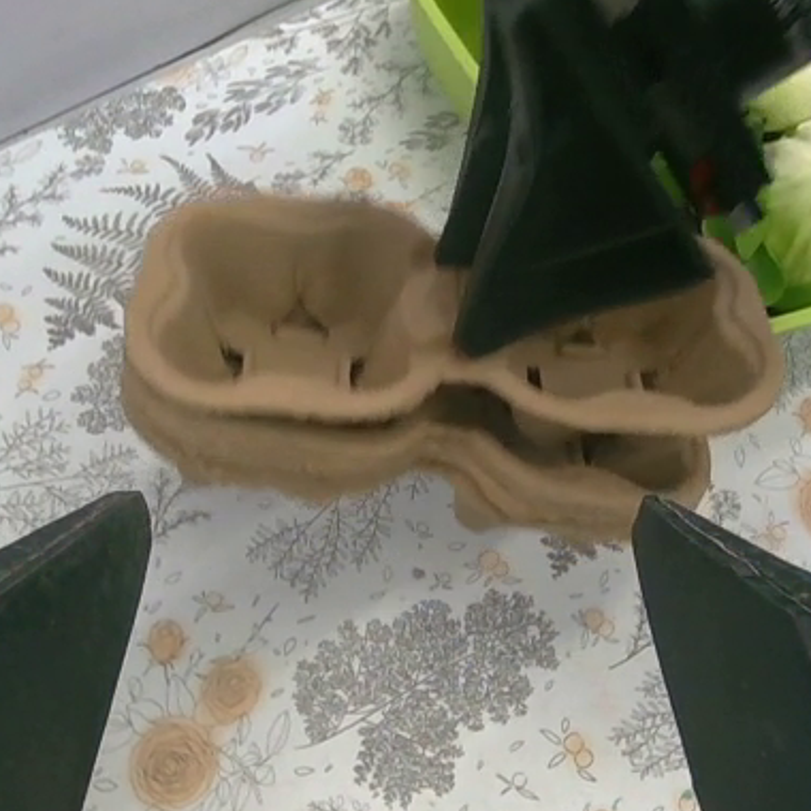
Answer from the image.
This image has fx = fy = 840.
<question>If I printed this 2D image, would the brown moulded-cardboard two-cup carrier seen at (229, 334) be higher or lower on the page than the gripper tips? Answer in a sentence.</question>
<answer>In the 2D image, the brown moulded-cardboard two-cup carrier seen at (229, 334) appears higher than the gripper tips.</answer>
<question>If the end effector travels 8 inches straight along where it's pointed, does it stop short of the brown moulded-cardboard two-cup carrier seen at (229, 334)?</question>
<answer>No</answer>
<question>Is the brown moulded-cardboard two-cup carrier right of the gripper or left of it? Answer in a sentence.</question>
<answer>Horizontally, the brown moulded-cardboard two-cup carrier is offset from the gripper to the left.</answer>
